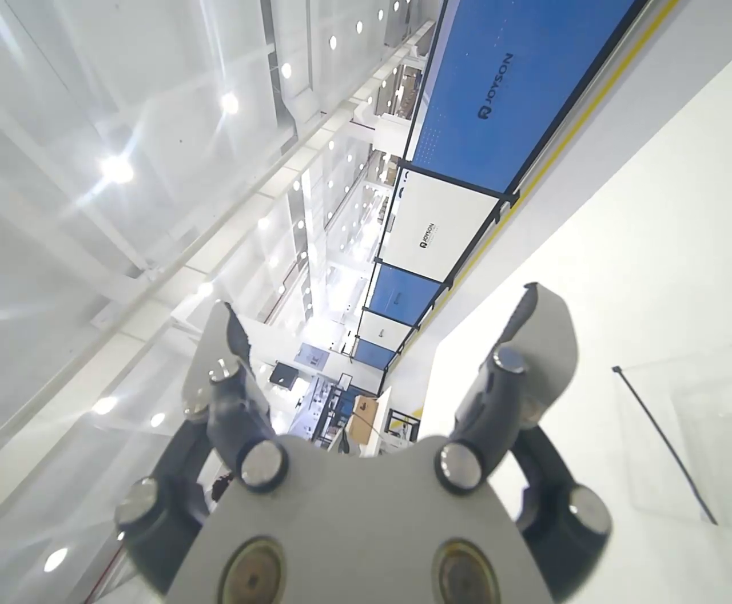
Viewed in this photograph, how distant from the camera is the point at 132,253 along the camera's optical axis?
2.78 meters

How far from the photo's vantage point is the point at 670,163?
26.0 cm

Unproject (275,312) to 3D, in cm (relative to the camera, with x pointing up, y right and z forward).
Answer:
(-59.5, -224.9, 523.3)

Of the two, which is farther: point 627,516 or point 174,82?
point 174,82

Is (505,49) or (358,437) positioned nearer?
(505,49)

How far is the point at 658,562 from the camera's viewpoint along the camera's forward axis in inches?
6.61

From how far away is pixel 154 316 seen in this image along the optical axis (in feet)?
9.56

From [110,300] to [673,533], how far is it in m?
4.21

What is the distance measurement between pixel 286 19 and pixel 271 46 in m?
0.38

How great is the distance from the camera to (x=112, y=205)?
247.9 cm

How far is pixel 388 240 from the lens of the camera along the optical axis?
3.02 m

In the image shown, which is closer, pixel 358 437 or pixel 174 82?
pixel 358 437

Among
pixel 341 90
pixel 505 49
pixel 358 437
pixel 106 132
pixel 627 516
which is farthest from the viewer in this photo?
pixel 341 90

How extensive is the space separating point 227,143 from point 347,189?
2.47 m

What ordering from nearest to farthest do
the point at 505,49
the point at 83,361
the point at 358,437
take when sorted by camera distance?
the point at 505,49
the point at 358,437
the point at 83,361

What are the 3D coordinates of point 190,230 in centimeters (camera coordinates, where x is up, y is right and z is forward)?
(68.6, -249.1, 325.7)

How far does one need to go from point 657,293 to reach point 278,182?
436.9 cm

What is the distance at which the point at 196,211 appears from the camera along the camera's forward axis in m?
3.24

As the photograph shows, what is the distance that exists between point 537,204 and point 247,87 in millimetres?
3688

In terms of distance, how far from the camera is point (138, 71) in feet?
7.45

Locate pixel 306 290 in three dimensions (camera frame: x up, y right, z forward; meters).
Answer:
(-0.158, -1.732, 5.640)

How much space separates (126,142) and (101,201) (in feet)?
1.96

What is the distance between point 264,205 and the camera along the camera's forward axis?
3684 mm
